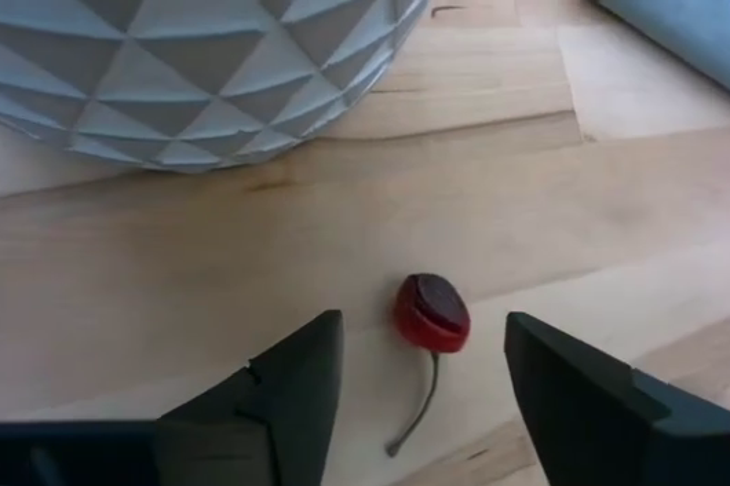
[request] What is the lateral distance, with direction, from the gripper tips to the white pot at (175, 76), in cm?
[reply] My estimate is 3.9 centimetres left.
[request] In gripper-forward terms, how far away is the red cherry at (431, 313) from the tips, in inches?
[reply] Around 0.3 inches forward.
